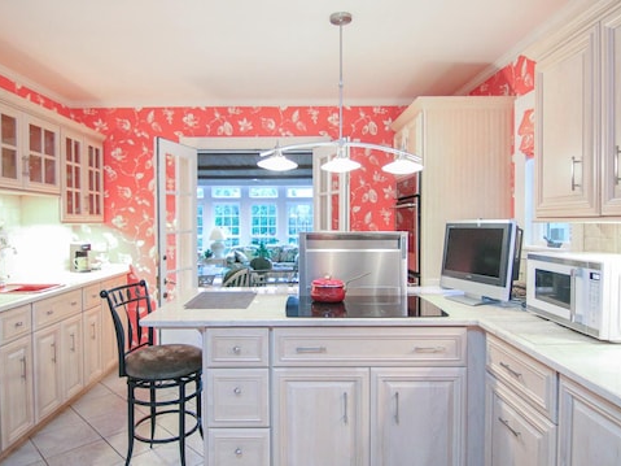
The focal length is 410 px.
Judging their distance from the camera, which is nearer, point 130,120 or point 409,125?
point 409,125

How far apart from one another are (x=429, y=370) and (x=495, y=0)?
1877 mm

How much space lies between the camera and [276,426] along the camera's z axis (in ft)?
6.04

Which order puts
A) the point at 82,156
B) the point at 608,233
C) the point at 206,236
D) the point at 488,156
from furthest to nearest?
the point at 206,236
the point at 82,156
the point at 488,156
the point at 608,233

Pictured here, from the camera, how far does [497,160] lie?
115 inches

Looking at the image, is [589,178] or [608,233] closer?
[589,178]

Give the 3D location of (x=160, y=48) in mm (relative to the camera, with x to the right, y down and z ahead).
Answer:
(-980, -1196, 2624)

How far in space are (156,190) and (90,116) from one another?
1.40 meters

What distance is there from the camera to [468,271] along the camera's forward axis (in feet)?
7.32

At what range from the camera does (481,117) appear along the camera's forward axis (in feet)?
9.50

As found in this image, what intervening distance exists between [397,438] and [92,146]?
3.39 meters

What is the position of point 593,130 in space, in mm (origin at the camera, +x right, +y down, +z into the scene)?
(1066, -387, 1576)

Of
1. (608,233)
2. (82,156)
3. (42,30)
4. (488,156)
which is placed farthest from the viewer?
(82,156)

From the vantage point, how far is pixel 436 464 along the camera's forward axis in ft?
6.18

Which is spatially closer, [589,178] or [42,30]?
[589,178]

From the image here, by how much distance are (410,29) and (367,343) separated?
1806mm

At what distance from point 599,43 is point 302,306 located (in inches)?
64.3

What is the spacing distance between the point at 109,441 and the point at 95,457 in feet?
0.53

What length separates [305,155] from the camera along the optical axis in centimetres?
725

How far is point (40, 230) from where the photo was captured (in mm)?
3321

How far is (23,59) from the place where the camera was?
9.05 feet

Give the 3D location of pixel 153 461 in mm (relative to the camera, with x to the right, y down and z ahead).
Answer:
(-880, 1278, 2257)

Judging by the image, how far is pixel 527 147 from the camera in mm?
2717
